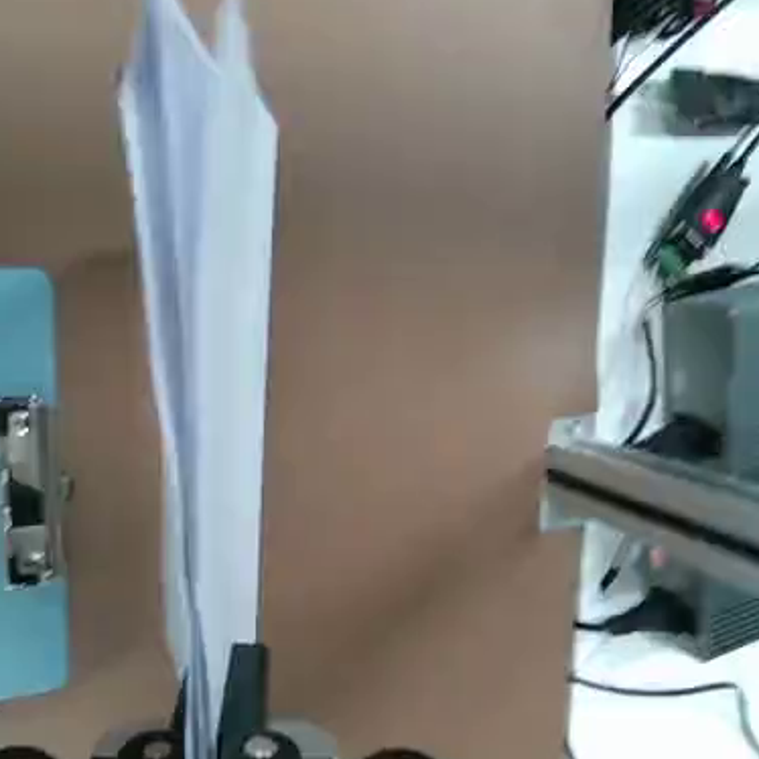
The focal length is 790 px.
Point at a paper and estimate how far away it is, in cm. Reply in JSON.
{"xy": [197, 120], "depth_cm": 11.5}
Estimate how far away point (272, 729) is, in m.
0.12
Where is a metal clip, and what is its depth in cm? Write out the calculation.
Location: (21, 419)
Edges: (26, 398), (42, 582)
Size in pixels = sqrt((42 - 26)**2 + (582 - 398)**2) = 185 px
Physical size ~ 9.6 cm
Depth = focal length * physical size / size in pixels = 790 * 9.6 / 185 = 41.0 cm
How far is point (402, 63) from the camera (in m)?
0.43
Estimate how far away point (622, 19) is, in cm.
46.9
